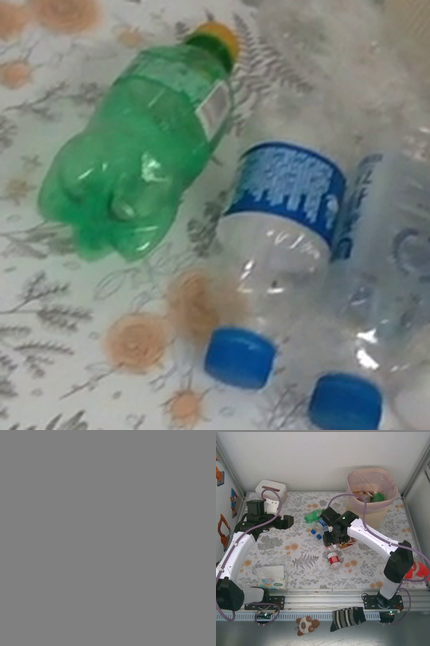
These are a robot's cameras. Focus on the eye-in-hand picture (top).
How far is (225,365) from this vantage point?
0.339m

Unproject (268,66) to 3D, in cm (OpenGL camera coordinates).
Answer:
(3.2, 9.1, -46.9)

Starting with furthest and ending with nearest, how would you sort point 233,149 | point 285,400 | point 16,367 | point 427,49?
point 427,49 > point 233,149 > point 285,400 > point 16,367

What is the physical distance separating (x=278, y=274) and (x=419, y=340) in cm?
7.3

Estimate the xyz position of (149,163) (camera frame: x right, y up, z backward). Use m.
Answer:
(-0.028, 0.022, -0.333)

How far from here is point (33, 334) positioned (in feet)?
1.149

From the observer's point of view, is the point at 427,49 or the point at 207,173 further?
the point at 427,49

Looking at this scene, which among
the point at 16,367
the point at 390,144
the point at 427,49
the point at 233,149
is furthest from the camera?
the point at 427,49

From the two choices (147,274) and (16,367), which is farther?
(147,274)

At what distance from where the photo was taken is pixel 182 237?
0.398m

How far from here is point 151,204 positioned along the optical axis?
1.087 ft

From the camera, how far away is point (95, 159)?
0.326 metres

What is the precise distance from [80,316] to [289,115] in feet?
0.474

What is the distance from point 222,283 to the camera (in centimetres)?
35.5

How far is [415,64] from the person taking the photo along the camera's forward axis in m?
0.503

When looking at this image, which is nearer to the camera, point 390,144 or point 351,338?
point 351,338

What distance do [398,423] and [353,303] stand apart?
7.7cm

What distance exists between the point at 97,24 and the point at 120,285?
0.537 ft

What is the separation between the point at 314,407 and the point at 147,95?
0.532 feet

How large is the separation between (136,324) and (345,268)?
10.3cm

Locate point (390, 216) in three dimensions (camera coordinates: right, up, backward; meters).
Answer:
(0.085, -0.001, -0.377)

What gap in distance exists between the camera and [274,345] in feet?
1.144

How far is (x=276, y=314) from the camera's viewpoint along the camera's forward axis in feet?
1.144
